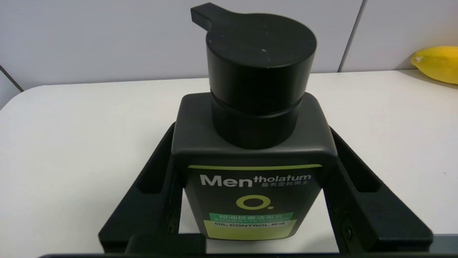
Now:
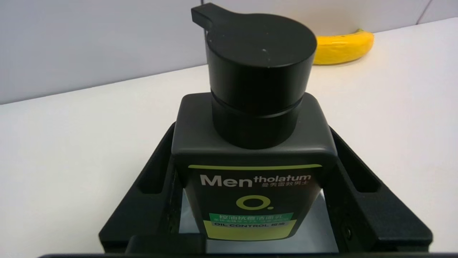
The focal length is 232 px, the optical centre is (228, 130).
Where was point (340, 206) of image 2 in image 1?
on the gripper
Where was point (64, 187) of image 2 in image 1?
hidden
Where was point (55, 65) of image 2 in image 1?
[161, 40]
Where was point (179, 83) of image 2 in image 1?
hidden
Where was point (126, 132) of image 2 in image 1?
hidden
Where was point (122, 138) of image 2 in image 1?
hidden
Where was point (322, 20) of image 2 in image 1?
out of view
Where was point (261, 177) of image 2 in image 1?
on the gripper
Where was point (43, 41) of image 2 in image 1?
[157, 10]
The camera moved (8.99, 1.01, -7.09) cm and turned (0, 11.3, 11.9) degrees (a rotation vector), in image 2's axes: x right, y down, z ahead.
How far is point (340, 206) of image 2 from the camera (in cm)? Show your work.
Match in image 1: it moves with the camera, so can't triangulate
Estimated depth ≈ 8.7 cm
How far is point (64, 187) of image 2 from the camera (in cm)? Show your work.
Match in image 1: hidden, so can't triangulate
Estimated depth ≈ 23.5 cm
